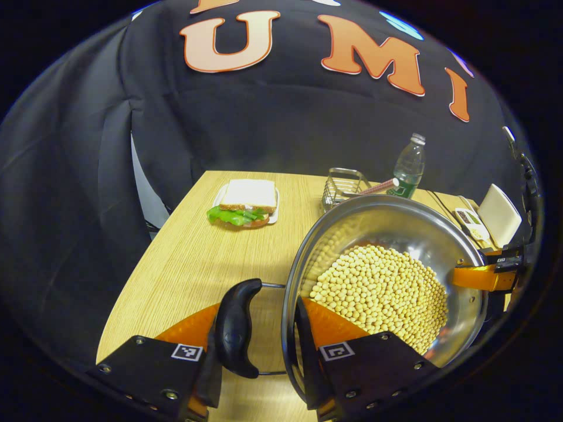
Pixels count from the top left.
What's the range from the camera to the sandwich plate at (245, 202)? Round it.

approximately 26 centimeters

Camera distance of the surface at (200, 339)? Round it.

approximately 7 centimeters

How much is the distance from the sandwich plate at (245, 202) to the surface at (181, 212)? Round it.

approximately 14 centimeters

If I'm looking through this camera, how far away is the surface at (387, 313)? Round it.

approximately 14 centimeters

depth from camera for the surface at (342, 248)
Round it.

approximately 20 centimeters

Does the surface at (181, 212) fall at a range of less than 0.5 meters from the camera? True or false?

true

